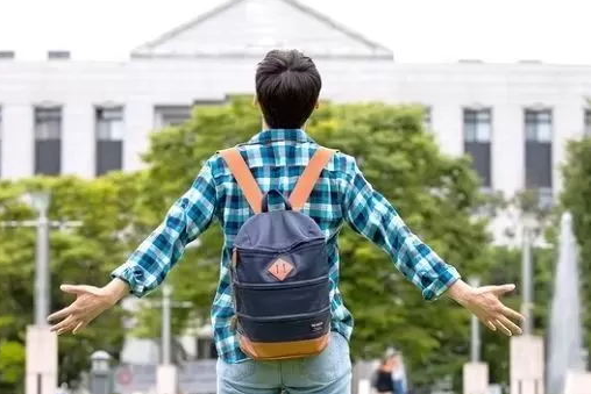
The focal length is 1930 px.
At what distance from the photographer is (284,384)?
18.1 feet

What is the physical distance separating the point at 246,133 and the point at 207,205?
44051mm

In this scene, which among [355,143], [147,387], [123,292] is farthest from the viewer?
[147,387]

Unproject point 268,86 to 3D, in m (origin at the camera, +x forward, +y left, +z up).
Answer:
(5.67, 0.08, 0.33)

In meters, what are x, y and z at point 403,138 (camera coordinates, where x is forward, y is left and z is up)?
(50.08, -2.80, 1.51)

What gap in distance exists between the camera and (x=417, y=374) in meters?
68.4

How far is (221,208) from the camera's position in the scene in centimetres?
566

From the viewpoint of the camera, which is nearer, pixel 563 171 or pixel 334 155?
pixel 334 155

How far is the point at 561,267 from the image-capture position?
55.9 metres

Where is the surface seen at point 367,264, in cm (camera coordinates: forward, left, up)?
(4690, -174, -164)

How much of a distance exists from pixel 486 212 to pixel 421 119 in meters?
28.2

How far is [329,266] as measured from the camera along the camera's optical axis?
18.2 ft

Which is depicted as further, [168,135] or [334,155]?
[168,135]

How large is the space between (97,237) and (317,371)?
184 feet

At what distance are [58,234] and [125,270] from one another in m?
55.9

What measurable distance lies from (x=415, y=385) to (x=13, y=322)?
17707 mm

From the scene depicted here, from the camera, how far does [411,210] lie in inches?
1896

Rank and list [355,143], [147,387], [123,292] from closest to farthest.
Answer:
[123,292] < [355,143] < [147,387]

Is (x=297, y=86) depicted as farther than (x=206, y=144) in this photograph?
No

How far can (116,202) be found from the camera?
62198mm

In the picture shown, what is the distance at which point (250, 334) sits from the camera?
17.7 ft

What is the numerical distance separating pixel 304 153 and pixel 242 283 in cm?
50

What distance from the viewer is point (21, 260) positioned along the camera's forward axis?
59927 millimetres
